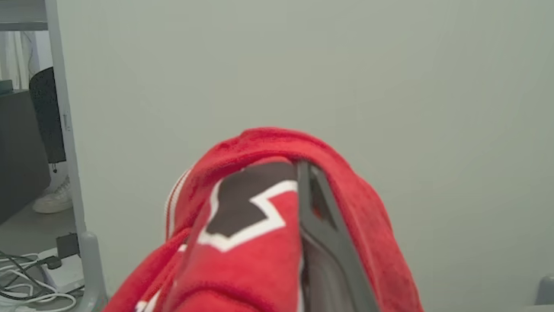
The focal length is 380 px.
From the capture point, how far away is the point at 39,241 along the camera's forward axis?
127.9 cm

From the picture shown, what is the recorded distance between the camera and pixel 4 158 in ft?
4.540

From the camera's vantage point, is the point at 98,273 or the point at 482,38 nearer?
the point at 482,38

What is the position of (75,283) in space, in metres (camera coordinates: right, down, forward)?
(-0.523, 0.328, 1.032)

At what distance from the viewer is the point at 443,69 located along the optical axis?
0.601 metres

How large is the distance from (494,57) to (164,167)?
0.616 metres

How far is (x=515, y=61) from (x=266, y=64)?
40.4 cm

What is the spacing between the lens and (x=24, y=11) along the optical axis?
706mm

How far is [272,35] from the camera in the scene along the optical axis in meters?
0.629

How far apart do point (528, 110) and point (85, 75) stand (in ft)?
2.581

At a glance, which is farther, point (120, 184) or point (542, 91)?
point (120, 184)

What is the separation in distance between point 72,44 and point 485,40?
72.9 cm

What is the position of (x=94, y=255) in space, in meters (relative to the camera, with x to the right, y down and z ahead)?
(-0.391, 0.211, 0.845)

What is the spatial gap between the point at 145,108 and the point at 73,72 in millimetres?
159

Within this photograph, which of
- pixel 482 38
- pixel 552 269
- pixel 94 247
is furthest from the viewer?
pixel 94 247

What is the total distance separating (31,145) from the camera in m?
1.559

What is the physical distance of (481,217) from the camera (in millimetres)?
671

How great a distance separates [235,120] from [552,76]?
53.0 cm

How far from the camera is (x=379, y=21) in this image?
592 mm

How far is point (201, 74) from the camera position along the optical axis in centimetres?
67.4

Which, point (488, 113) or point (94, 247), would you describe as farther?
point (94, 247)

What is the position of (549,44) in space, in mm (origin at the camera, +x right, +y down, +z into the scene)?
(424, -172, 560)

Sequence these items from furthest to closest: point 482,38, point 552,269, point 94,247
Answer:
point 94,247 > point 552,269 > point 482,38
